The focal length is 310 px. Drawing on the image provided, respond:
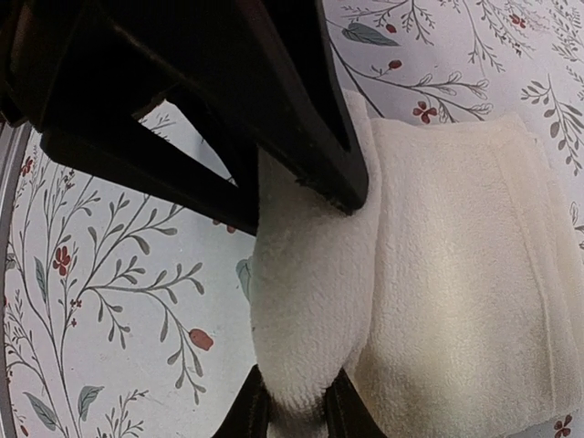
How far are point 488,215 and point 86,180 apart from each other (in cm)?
20.6

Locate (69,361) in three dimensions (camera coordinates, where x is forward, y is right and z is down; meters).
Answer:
(0.121, -0.117, 0.076)

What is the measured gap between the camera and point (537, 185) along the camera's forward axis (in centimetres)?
11.3

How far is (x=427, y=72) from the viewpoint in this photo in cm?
14.1

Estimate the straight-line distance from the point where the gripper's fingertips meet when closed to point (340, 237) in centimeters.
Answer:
4.8

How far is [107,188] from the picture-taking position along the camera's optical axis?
0.482ft

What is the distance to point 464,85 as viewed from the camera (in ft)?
0.446

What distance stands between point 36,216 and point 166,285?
0.373 feet

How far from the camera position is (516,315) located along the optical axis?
9.9cm

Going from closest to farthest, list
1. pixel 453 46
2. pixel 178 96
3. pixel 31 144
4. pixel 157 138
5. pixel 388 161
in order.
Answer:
pixel 157 138 < pixel 178 96 < pixel 388 161 < pixel 453 46 < pixel 31 144

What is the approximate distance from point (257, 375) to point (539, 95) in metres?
0.195

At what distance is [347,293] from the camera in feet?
0.324

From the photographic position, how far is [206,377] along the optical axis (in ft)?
0.371

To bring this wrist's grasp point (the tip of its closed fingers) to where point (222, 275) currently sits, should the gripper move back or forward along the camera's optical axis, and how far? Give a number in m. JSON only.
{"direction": "forward", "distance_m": 0.031}

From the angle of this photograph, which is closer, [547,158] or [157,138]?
[157,138]

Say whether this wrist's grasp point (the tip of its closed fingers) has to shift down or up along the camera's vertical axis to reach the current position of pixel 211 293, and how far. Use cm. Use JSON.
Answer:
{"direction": "up", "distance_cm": 2.1}

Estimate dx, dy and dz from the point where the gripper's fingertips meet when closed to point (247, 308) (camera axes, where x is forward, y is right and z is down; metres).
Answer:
(0.026, -0.019, -0.016)

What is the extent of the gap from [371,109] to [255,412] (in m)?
0.131

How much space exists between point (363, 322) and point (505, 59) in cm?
16.8

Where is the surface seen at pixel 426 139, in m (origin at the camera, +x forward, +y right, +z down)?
(0.126, 0.059, -0.034)

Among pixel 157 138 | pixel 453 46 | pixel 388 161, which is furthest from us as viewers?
pixel 453 46

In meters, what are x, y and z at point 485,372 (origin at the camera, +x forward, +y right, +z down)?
(0.094, 0.075, 0.061)

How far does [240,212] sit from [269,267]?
0.063 ft

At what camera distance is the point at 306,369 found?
80 mm

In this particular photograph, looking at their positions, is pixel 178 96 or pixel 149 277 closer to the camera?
pixel 178 96

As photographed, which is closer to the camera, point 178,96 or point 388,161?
point 178,96

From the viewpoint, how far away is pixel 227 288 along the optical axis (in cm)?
12.3
